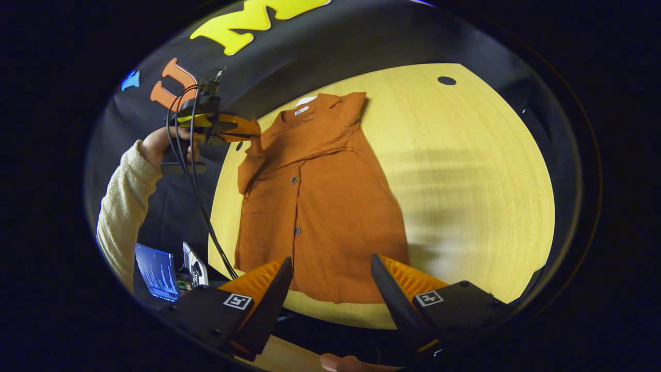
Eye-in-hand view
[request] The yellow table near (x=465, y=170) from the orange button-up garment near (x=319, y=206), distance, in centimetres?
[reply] 29.3 cm.
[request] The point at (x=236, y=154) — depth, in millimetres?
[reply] 666 mm.
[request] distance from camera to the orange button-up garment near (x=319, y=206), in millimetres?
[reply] 340 mm.
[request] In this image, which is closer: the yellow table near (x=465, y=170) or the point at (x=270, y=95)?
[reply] The yellow table near (x=465, y=170).
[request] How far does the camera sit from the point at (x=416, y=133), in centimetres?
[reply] 28.4 cm.
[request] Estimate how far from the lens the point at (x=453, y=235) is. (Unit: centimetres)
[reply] 20.0 cm.
